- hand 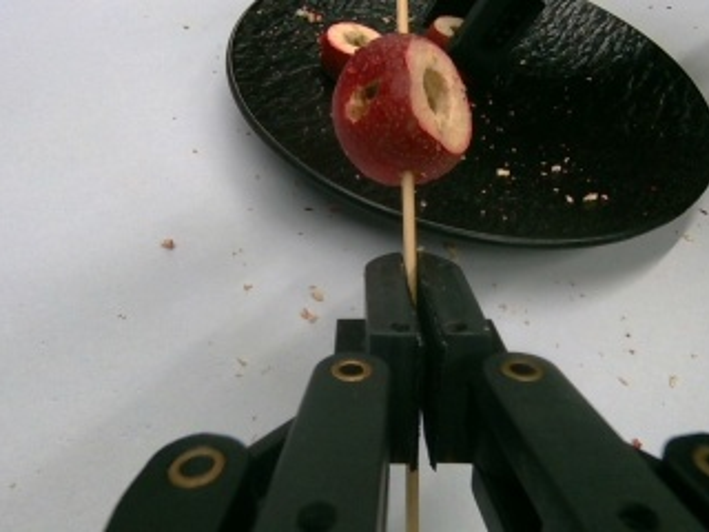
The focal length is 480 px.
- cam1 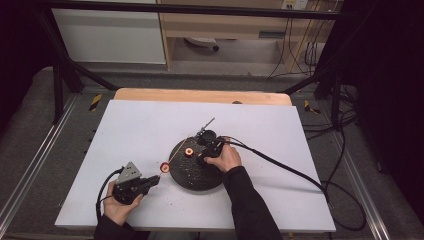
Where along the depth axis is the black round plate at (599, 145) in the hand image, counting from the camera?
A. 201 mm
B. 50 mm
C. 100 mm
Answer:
A
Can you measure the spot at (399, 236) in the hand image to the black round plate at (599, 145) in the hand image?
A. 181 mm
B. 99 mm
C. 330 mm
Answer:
B
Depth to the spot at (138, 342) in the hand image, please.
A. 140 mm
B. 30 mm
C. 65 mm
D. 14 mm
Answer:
A
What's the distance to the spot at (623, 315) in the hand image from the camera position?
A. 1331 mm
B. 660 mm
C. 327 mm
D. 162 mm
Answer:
D
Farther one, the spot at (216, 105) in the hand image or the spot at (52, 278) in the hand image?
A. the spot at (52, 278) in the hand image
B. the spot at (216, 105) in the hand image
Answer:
B
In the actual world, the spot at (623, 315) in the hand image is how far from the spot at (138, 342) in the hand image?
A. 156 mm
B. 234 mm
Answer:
A
